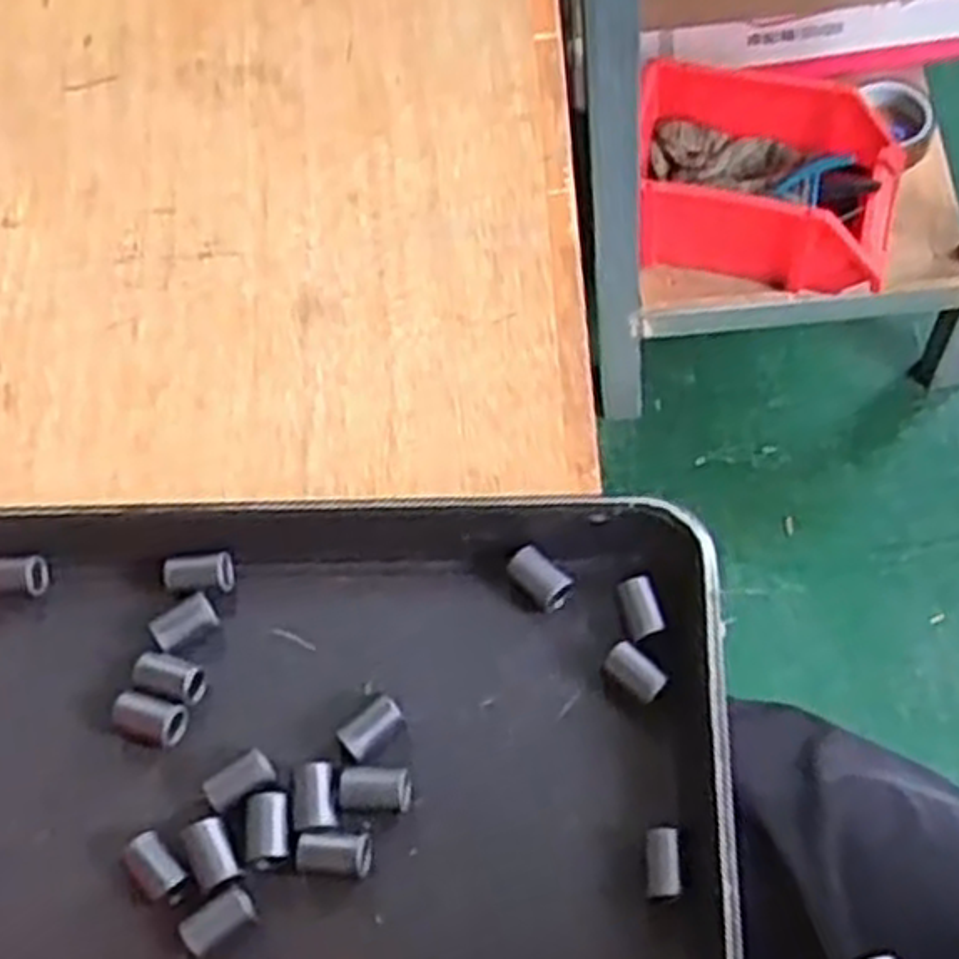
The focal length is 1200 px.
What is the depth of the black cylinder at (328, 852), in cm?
36.3
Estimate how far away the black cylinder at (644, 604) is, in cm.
39.4
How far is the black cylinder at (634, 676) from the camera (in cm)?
38.5
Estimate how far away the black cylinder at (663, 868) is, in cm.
35.8
